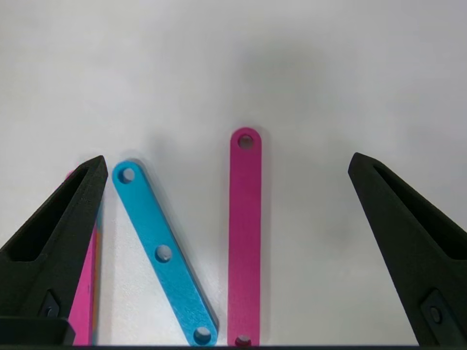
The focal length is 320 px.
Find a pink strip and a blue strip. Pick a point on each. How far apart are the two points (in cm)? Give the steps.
Pink strip: at (245, 144), depth ≈ 18.2 cm
Blue strip: at (189, 306), depth ≈ 17.6 cm
Difference in the image plane ≈ 9.7 cm
Depth difference = 18.2 - 17.6 = 0.6 cm
Distance = √(difference in the image plane² + depth difference²) = √(9.7² + 0.6²) = 9.7 cm
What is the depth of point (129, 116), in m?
0.193
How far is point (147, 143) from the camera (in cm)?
19.1
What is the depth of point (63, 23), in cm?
20.1
